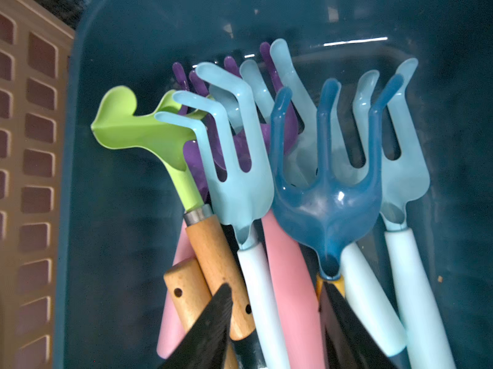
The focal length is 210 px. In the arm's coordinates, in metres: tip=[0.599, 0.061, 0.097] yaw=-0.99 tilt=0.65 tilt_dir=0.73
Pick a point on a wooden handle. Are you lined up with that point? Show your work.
Wooden handle: at (205, 232)
Going straight down, the gripper lands at: (282, 287)
Error right in the image ≈ -0.052 m
Error up in the image ≈ 0.027 m
Image right, in the arm's axes = (cos(yaw), sin(yaw)) = (cos(-0.99), sin(-0.99)) = (0.549, -0.836)
Image up, in the arm's axes = (-sin(yaw), cos(yaw)) = (0.836, 0.549)
Move = error right · image right + error up · image up = -0.052 · (0.549, -0.836) + 0.027 · (0.836, 0.549) = (-0.006, 0.058) m
Goal = tip + move = (0.599, 0.061) + (-0.006, 0.058) = (0.593, 0.119) m
Length of the move = √((-0.006)² + 0.058²) = 0.058 m
Lined up (within 0.02 m)? 0.058 ≥ 0.02, so no
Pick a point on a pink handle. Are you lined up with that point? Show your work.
Pink handle: at (291, 281)
Going straight down, the gripper lands at: (282, 287)
Error right in the image ≈ 0.004 m
Error up in the image ≈ 0.003 m
Image right, in the arm's axes = (cos(yaw), sin(yaw)) = (cos(-0.99), sin(-0.99)) = (0.549, -0.836)
Image up, in the arm's axes = (-sin(yaw), cos(yaw)) = (0.836, 0.549)
Move = error right · image right + error up · image up = 0.004 · (0.549, -0.836) + 0.003 · (0.836, 0.549) = (0.005, -0.002) m
Goal = tip + move = (0.599, 0.061) + (0.005, -0.002) = (0.604, 0.059) m
Length of the move = √(0.005² + (-0.002)²) = 0.005 m
Lined up (within 0.02 m)? 0.005 < 0.02, so yes
